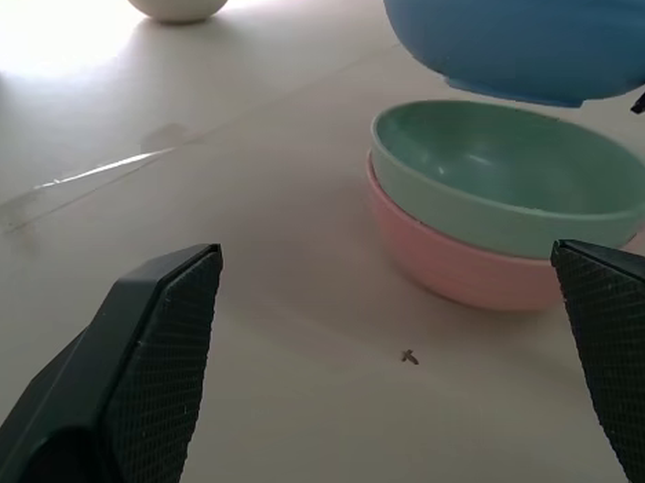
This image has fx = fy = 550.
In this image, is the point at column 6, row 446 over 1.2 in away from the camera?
yes

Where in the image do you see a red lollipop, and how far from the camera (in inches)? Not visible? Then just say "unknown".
unknown

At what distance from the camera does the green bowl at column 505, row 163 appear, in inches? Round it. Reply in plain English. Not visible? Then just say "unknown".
12 in, roughly.

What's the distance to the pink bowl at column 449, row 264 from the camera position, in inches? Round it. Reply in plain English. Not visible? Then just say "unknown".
Maybe 9 in.

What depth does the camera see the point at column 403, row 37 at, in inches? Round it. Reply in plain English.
10 in or so.

